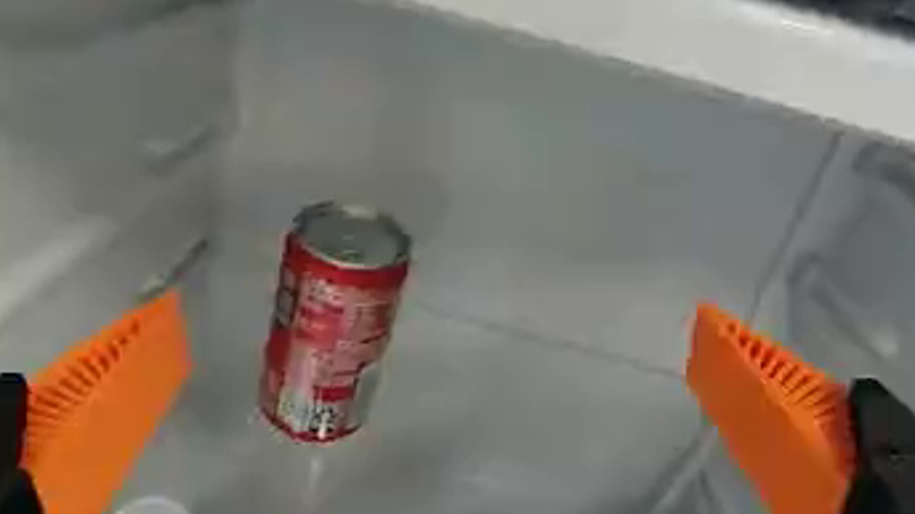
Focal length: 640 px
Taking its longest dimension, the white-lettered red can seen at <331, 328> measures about 11.3 cm.
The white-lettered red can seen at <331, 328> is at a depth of 27.6 cm.
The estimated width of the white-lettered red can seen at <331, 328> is 5.4 cm.
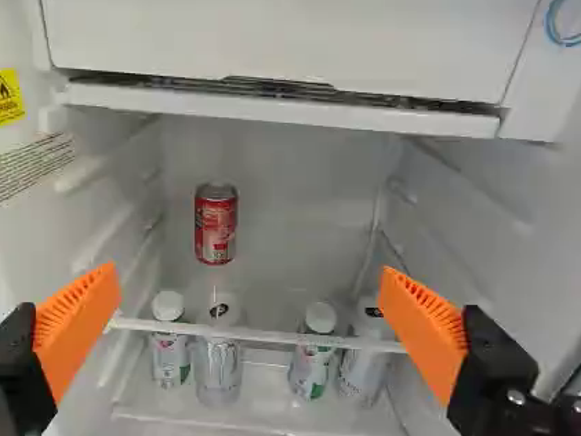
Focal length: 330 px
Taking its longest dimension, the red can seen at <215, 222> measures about 11.2 cm.
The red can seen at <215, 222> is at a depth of 42.8 cm.
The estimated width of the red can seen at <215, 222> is 5.4 cm.
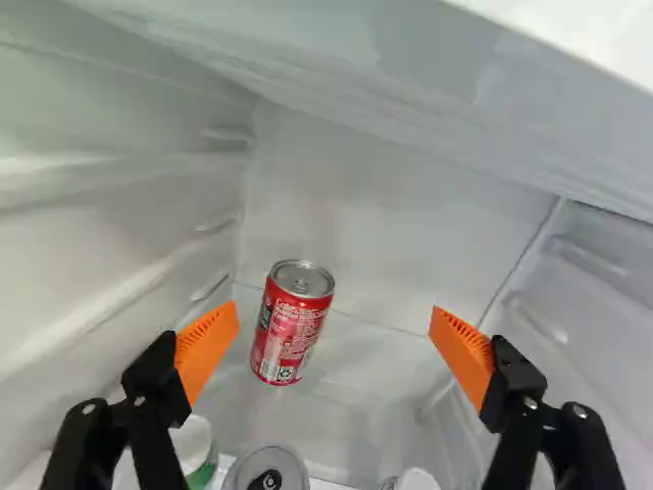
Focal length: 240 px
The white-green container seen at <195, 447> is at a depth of 19.2 cm.
